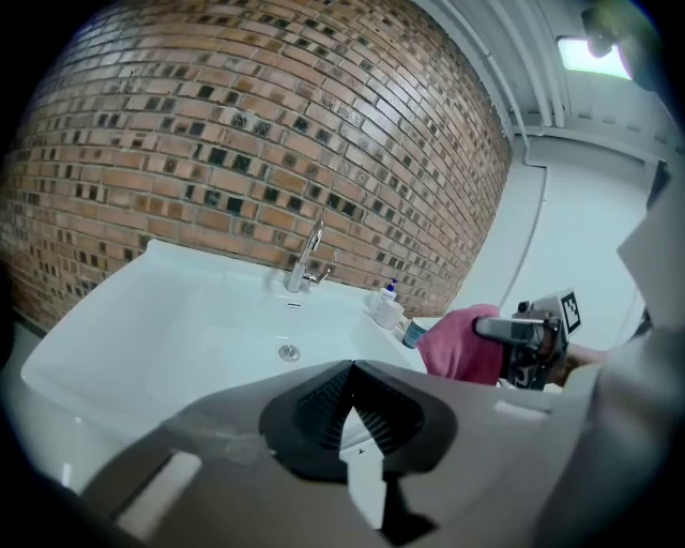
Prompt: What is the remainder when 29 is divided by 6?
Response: 5

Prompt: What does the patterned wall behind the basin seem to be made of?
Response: Brick

Prompt: Check whether the faucet at (303, 261) lies at a greater depth than the point at (288, 351). Return a boolean.
Response: True

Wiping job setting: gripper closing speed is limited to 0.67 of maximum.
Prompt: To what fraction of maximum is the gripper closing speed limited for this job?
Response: 0.67 of maximum

Prompt: How far away from the viewer does the pink cloth at (460, 345) sit, in mm? Answer in a sentence.
Response: The distance from the camera to the pink cloth at (460, 345) is 189 mm.

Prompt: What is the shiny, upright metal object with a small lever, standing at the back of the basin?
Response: A faucet

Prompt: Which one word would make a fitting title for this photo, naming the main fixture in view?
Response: Washbasin

